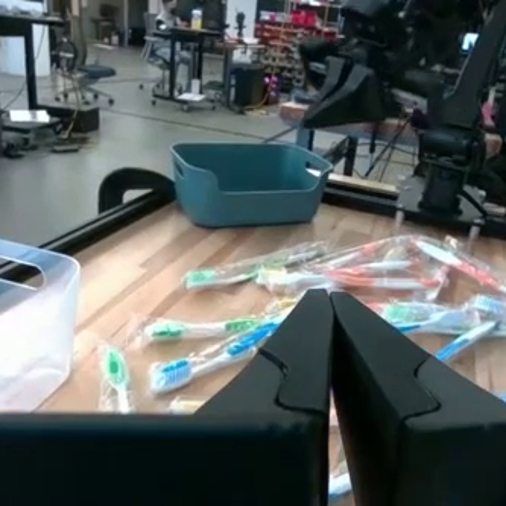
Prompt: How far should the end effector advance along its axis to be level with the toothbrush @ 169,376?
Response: 0.194 m.

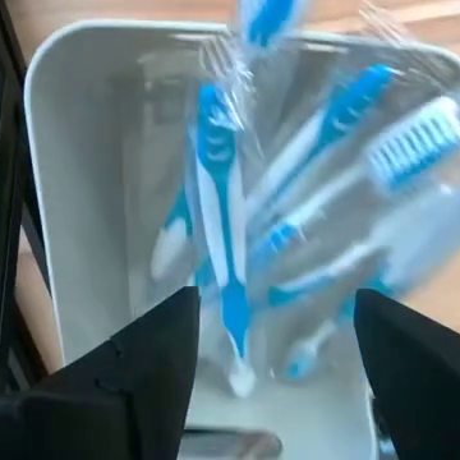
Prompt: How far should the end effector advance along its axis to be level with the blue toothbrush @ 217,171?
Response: 0.032 m.

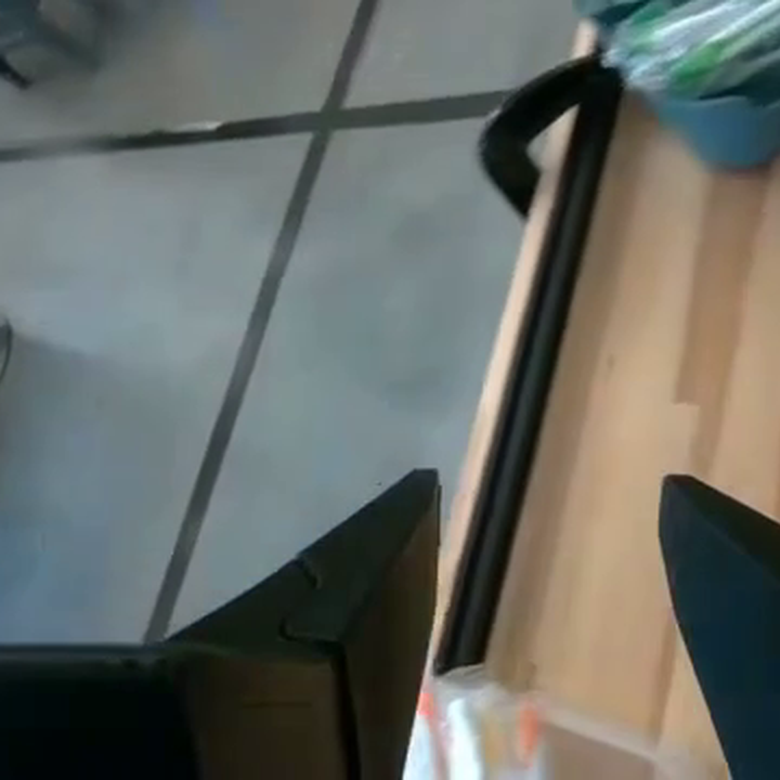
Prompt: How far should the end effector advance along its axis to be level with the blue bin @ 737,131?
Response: 0.269 m.

